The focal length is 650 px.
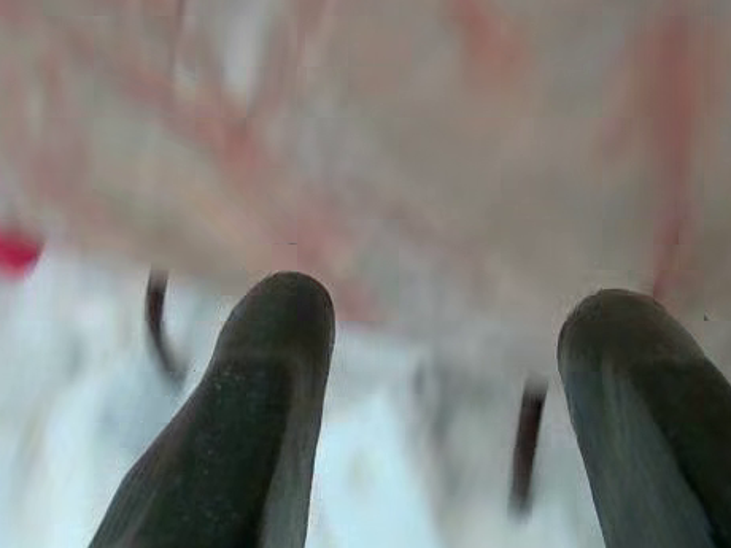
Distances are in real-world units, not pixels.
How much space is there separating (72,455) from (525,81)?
833mm

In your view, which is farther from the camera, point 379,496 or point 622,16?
point 379,496

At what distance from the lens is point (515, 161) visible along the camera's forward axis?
0.884ft

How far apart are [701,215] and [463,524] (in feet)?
1.733

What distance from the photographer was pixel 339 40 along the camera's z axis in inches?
9.96

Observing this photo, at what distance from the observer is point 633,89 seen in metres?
0.218

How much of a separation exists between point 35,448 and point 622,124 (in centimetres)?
89.6

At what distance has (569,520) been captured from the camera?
0.662 metres

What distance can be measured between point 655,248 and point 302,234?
0.202m

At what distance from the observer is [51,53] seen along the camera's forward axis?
340 mm

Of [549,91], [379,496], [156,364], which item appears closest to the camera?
[549,91]

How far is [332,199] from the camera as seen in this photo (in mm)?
347

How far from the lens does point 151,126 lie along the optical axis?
359 millimetres

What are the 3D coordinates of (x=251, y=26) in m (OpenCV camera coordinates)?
(-0.046, -0.100, 0.265)

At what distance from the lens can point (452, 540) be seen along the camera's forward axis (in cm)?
68.3

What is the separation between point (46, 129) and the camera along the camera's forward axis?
0.415 metres

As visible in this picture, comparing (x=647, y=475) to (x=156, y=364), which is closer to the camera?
(x=647, y=475)

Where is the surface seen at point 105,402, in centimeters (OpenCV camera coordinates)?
(-35.4, 17.6, 88.6)

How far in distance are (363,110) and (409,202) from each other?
60mm

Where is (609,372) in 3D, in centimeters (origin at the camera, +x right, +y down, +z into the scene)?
(3.1, 1.3, 8.1)

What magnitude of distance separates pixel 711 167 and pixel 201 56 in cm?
21.9

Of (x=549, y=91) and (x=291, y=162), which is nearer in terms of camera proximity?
(x=549, y=91)

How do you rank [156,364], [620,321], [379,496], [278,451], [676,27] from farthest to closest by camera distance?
1. [156,364]
2. [379,496]
3. [676,27]
4. [620,321]
5. [278,451]
